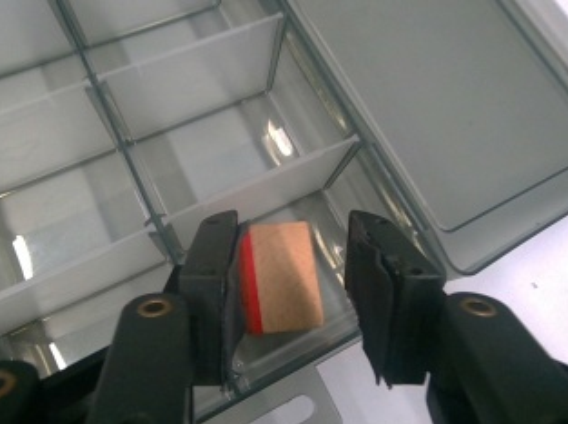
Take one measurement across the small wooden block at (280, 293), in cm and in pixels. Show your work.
True span: about 2.4 cm
Endpoints: (271, 226), (286, 330)
Span in the image = sqrt((286 - 271)^2 + (330 - 226)^2) = 105 px
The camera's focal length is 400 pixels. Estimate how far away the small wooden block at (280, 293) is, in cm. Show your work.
Distance from the camera = focal length * true span / span in the image = 400 * 2.4 / 105 = 9.1 cm
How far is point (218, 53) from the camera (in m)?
0.127
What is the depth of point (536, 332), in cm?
14.9
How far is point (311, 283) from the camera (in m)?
0.092
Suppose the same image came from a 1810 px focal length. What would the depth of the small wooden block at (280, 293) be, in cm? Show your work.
Distance from the camera = focal length * true span / span in the image = 1810 * 2.4 / 105 = 41.4 cm
